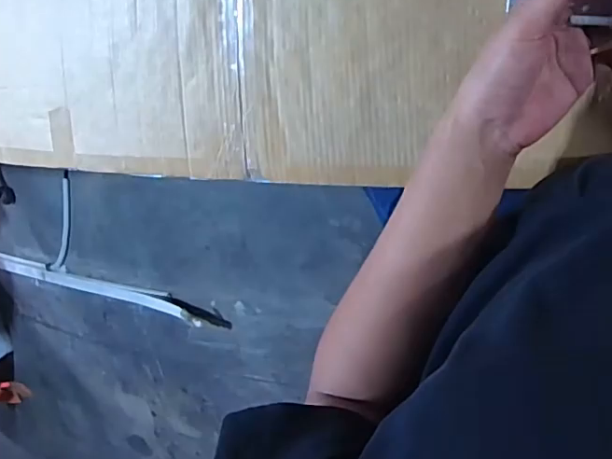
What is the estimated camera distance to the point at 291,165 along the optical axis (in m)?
0.562

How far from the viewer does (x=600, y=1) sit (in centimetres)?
32.3

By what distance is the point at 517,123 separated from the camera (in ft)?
1.181

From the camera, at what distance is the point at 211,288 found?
1.627 metres

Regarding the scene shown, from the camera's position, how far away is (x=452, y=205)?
0.388 metres

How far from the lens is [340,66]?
505 mm

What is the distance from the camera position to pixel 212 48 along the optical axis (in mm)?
556

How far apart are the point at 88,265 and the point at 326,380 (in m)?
1.578

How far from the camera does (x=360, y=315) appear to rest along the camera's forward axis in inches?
16.98

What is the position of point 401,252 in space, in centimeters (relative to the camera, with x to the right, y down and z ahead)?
(6.8, 1.6, 41.1)

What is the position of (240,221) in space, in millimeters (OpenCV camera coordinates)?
(-174, -16, 1509)

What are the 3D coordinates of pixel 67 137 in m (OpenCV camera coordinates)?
(-0.312, -0.095, 0.685)

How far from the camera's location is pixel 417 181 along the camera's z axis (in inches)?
15.78
